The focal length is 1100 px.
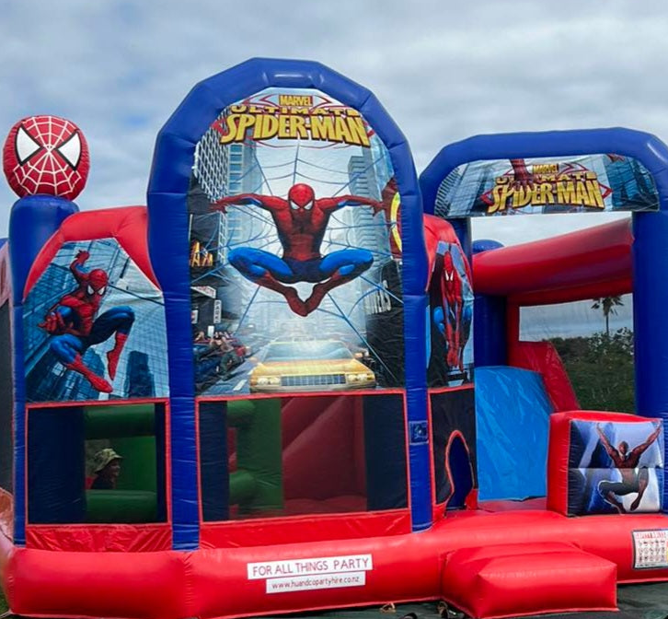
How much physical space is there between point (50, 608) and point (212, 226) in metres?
2.57

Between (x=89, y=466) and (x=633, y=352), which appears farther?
(x=633, y=352)

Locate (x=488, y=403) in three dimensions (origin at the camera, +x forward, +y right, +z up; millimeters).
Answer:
(9777, 1380, -844)

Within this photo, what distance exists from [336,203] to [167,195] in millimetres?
1055

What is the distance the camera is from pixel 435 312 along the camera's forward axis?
7690 mm

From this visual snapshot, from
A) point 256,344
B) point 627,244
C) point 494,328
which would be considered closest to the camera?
point 256,344

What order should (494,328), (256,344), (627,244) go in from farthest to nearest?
(494,328)
(627,244)
(256,344)

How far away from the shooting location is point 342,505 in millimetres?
6988

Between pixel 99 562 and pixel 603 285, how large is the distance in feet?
17.2

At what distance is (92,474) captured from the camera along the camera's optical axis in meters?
6.88

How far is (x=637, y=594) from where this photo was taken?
22.8 ft

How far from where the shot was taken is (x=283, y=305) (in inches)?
268

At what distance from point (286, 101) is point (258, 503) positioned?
2524 mm

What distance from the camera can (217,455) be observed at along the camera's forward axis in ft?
21.8

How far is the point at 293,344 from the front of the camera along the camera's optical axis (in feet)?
22.4

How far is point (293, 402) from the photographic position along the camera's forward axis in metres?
6.96

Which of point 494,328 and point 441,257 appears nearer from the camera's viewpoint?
point 441,257

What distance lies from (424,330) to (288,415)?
1.05m

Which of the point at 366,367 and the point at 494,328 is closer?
the point at 366,367

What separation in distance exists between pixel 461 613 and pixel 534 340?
15.2ft

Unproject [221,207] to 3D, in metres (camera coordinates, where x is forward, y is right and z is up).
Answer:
(6.78, -0.70, 0.63)

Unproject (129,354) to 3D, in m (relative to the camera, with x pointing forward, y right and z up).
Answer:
(6.70, -1.25, -0.27)

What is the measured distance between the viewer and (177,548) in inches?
259
